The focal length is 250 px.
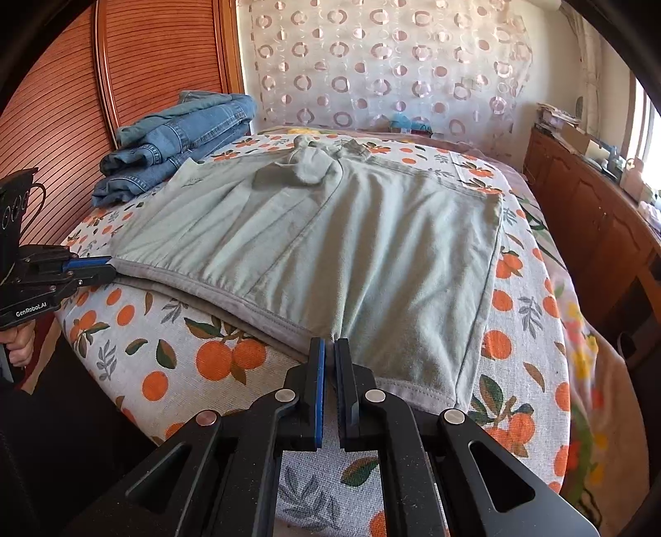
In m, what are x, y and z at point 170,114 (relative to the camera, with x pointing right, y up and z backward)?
(-0.257, 0.270, -0.288)

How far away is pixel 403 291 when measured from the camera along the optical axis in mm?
160

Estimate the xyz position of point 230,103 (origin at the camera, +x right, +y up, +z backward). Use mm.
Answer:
(-185, 336, -371)

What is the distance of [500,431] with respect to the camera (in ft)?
0.330

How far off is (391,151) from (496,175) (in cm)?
16.8

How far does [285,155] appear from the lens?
13.27 inches

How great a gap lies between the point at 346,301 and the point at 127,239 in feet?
0.838

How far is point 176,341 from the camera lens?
0.144 metres

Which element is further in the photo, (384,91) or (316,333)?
(384,91)

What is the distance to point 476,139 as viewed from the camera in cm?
154.6

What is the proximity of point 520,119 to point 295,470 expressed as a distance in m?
2.340

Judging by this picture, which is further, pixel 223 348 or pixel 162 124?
pixel 162 124

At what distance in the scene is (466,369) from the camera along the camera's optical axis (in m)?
0.126

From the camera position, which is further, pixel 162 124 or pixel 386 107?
pixel 386 107

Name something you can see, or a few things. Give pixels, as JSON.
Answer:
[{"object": "long wooden cabinet", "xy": [591, 215]}, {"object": "wooden headboard", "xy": [62, 103]}]

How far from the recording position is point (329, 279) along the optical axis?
169 mm

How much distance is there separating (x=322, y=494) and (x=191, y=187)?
13.63 inches

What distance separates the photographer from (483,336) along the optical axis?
0.141m
